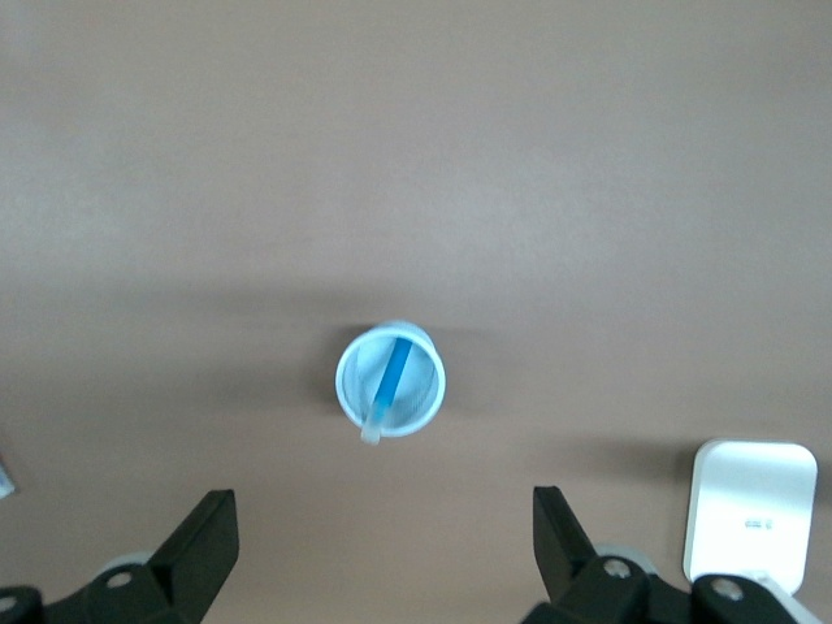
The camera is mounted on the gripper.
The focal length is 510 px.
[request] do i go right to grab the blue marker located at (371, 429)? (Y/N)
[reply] N
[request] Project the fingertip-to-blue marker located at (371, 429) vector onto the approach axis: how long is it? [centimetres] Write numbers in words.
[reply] Twenty-four centimetres
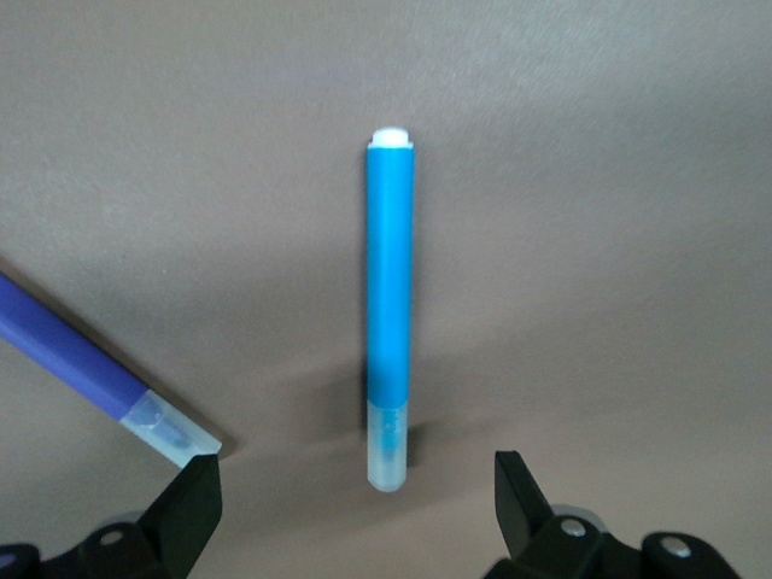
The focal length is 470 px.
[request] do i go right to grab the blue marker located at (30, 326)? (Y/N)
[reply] N
